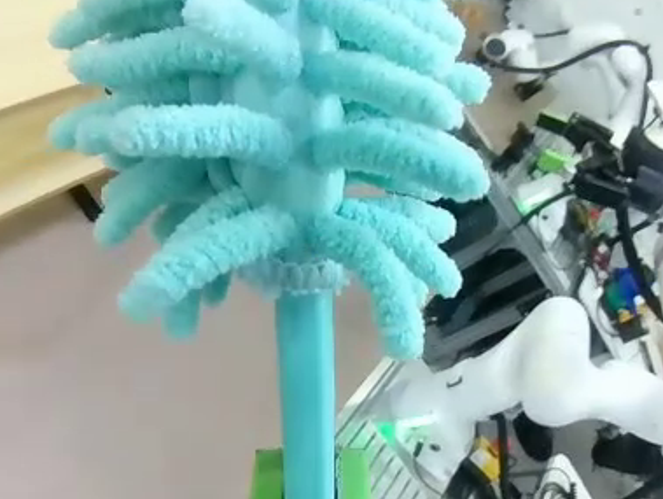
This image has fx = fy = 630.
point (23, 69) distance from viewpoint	0.4 metres
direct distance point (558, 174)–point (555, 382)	1.3 metres
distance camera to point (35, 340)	0.7 metres
